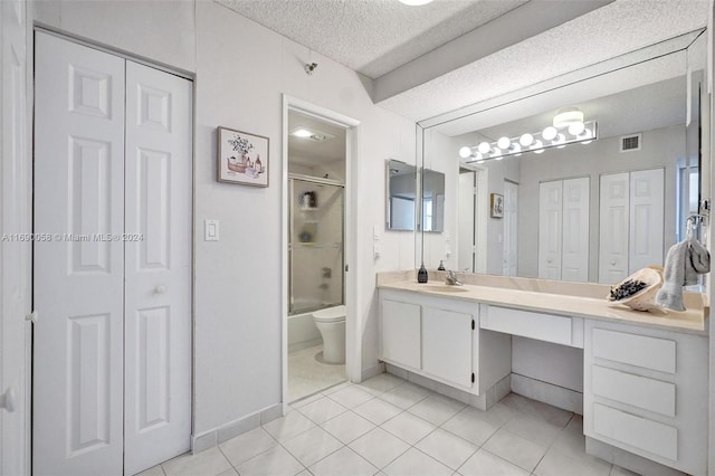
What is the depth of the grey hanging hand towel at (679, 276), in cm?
145.6
